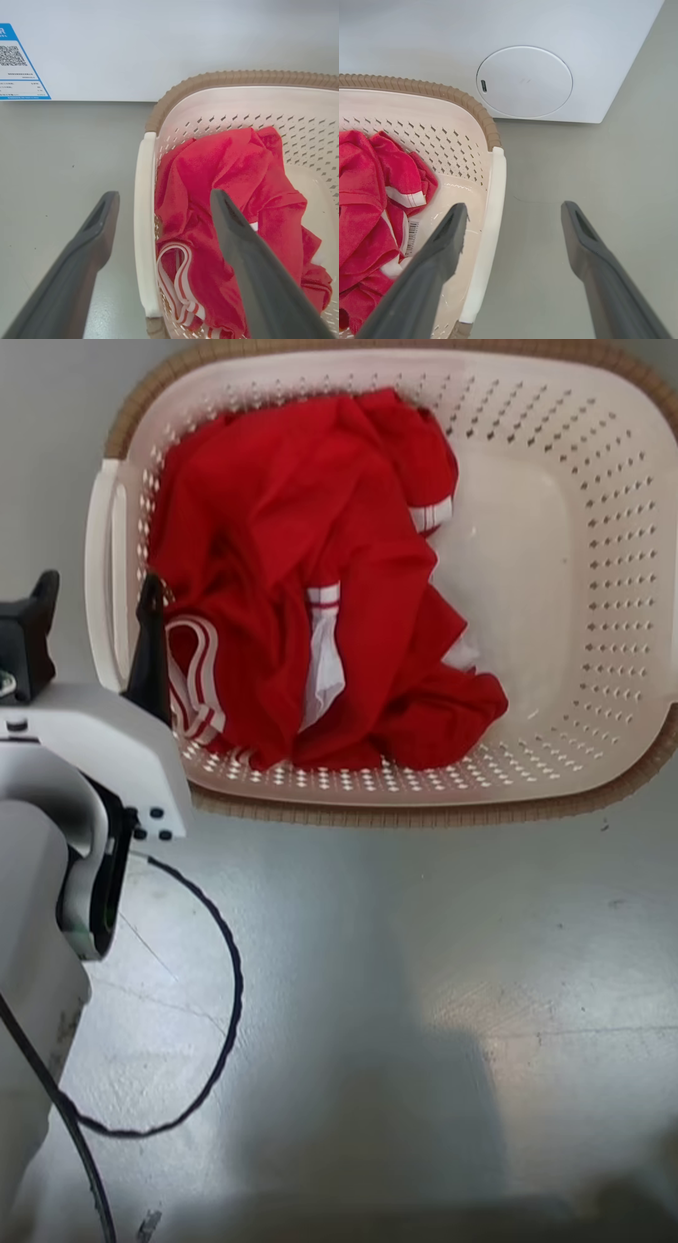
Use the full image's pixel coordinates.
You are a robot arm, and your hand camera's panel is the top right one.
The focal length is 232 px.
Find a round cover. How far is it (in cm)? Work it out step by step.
Location: (523, 82)
Endpoints: (477, 81), (572, 81)
Span in the image = 572 - 477 = 95 px
True span: about 11.6 cm
Depth = focal length * true span / span in the image = 232 * 11.6 / 95 = 28.3 cm
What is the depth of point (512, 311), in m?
0.26
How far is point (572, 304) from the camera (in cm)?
26.4
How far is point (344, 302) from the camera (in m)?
0.22
